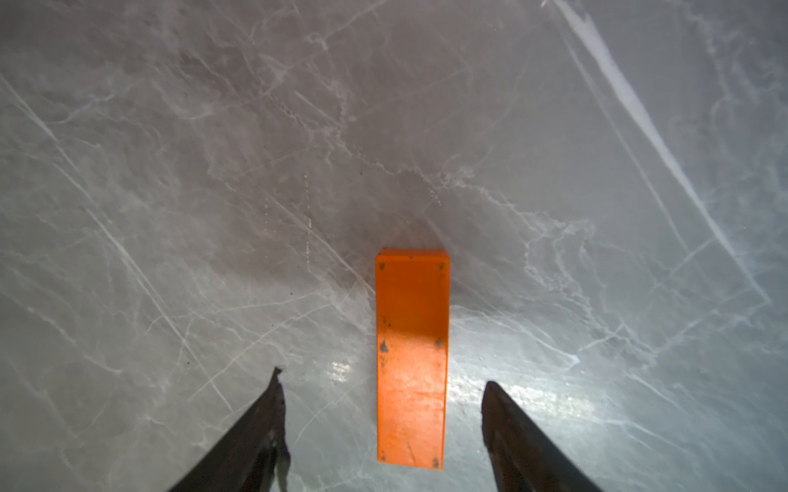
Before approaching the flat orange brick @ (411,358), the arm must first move 10 millimetres to the right and 0 millimetres up.
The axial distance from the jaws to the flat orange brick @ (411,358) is 16 millimetres.
